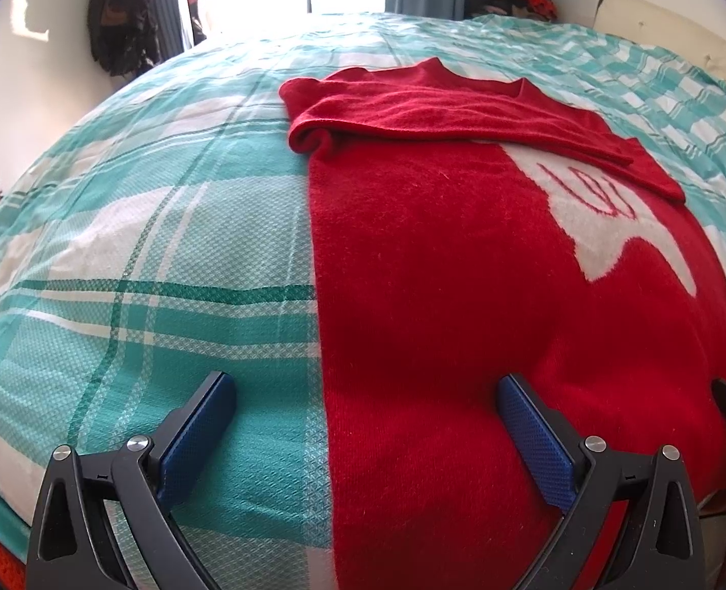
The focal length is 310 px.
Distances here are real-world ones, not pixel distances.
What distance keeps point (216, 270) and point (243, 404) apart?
54 mm

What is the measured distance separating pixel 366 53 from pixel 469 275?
0.440 metres

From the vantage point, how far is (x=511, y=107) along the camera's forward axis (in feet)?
0.716

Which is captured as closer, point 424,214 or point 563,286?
point 563,286

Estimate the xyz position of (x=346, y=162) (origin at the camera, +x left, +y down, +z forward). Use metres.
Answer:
(0.009, -0.069, 0.153)

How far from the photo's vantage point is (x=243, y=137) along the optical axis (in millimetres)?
200

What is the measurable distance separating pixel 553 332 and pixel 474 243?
0.151ft

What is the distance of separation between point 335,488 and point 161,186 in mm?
196

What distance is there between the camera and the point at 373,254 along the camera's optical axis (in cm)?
11.5

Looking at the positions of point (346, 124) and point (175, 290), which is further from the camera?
point (346, 124)

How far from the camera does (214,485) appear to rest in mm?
73

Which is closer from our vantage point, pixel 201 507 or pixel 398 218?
pixel 201 507

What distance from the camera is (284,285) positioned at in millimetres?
113

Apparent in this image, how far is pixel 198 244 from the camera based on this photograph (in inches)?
4.97

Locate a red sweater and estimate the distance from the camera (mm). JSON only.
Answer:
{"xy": [470, 277], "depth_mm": 107}

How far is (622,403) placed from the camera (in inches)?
3.03

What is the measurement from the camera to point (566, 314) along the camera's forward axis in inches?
3.88

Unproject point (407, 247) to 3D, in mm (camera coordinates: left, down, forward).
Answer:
(-16, -18, 116)

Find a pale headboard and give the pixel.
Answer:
(674, 37)
